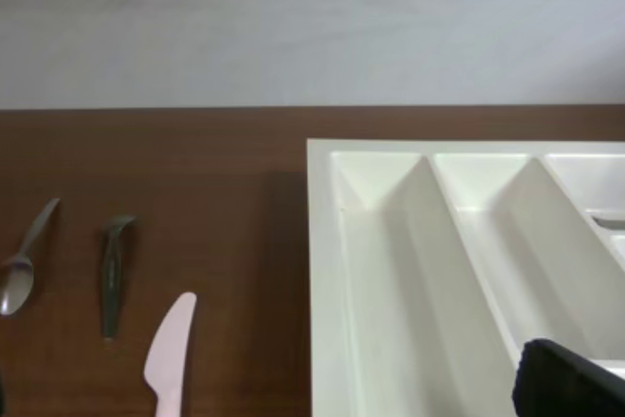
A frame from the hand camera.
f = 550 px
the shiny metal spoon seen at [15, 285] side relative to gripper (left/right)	left
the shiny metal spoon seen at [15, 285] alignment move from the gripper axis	left: 0.162 metres, down: 0.147 metres
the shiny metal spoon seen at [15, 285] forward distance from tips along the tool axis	0.219 metres
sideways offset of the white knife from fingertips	left: 0.054 metres
